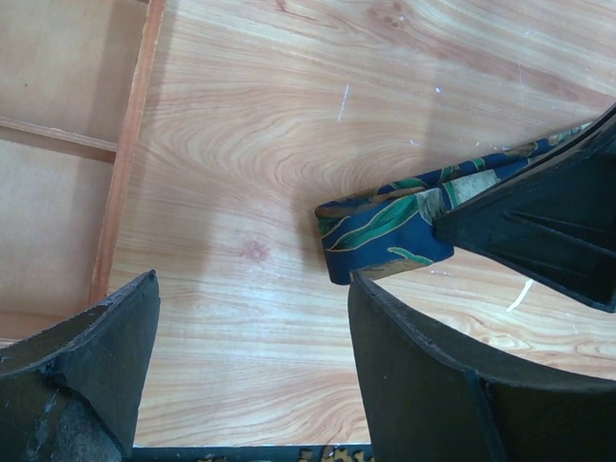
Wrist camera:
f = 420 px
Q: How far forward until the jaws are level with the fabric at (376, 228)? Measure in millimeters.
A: In the pointing direction, the distance still to close between the jaws and the fabric at (376, 228) is 56 millimeters.
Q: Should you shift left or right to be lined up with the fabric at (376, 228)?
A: Compared with the jaws, the fabric at (376, 228) is off to the right.
